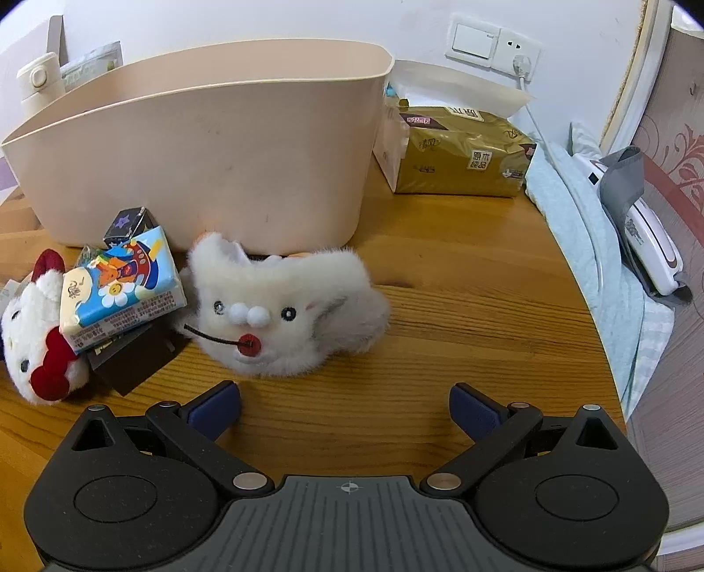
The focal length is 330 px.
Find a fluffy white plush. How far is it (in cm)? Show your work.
Location: (313, 306)
Edges: (274, 375), (289, 257)
Size in pixels = √((289 - 274)² + (375 - 257)²) = 119 px
Actual size ≈ 5.5 cm
Distance from the camera = focal length × actual size / size in pixels = 330 × 5.5 / 119 = 15.3 cm
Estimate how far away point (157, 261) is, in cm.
13.2
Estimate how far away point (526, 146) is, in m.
0.24
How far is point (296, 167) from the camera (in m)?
0.14
